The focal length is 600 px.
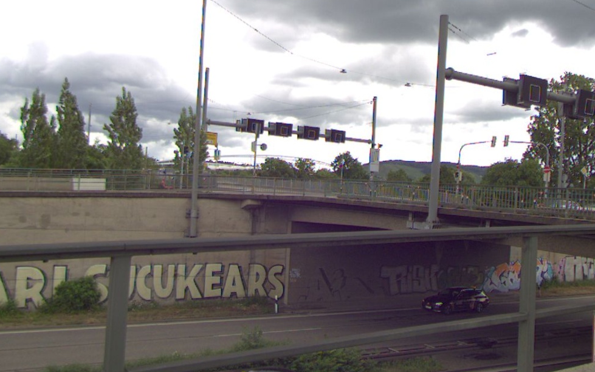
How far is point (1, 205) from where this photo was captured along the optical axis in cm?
3038

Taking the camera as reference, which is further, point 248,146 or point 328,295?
point 328,295

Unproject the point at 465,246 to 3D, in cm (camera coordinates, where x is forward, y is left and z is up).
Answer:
(4715, -1318, -457)

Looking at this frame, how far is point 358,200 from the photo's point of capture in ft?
98.1

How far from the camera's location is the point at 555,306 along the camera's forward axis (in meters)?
41.3

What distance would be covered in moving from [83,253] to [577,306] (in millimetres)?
24164

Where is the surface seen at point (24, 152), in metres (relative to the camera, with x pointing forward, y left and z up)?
(40.63, 18.54, 2.15)

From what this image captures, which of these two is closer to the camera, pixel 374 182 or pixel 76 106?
pixel 374 182

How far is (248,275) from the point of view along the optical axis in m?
37.4

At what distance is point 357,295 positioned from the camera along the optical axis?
41054 mm

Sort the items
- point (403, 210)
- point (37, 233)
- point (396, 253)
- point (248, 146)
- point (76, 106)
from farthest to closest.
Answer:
1. point (76, 106)
2. point (396, 253)
3. point (248, 146)
4. point (37, 233)
5. point (403, 210)

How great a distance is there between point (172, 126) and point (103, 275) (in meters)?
17.5

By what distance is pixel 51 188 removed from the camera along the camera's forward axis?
3142 centimetres

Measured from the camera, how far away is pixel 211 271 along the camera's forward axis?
36.2 metres

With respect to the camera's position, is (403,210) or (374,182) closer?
(403,210)

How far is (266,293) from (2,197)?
53.4 feet

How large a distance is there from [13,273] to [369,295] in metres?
22.3

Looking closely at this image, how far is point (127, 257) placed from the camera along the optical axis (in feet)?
110

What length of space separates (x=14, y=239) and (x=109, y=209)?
16.1 ft

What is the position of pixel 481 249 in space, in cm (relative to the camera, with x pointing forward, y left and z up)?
(4817, -1475, -490)

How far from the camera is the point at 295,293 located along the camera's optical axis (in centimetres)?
3884

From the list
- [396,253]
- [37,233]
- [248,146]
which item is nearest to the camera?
[37,233]

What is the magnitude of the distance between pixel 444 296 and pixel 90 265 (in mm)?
21851
